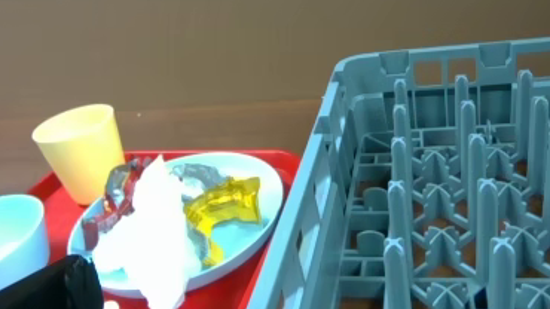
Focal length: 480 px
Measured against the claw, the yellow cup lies left.
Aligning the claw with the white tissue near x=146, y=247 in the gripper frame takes 13 cm left and 16 cm down.
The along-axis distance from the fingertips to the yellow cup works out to 31 cm.
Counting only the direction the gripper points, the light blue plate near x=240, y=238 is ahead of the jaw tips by 23 cm.
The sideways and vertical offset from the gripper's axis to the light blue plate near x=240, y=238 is 7 cm left and 19 cm down.
